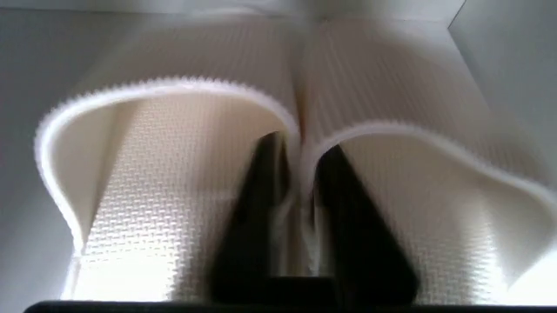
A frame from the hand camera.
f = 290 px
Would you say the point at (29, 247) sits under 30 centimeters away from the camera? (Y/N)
Y.
